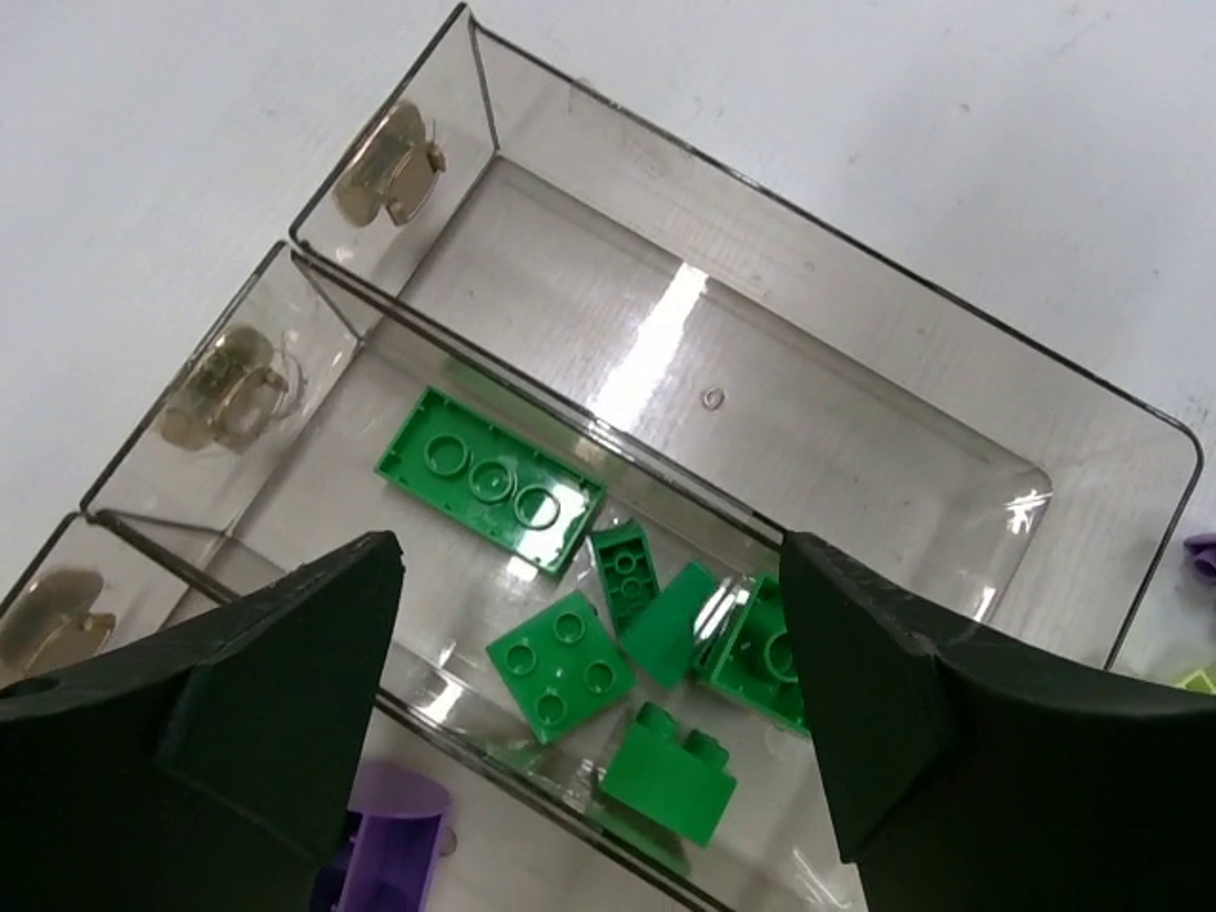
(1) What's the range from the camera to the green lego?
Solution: 0.209 meters
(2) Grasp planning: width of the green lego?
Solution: 0.032 meters
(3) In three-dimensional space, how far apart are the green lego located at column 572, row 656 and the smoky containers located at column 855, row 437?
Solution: 0.116 meters
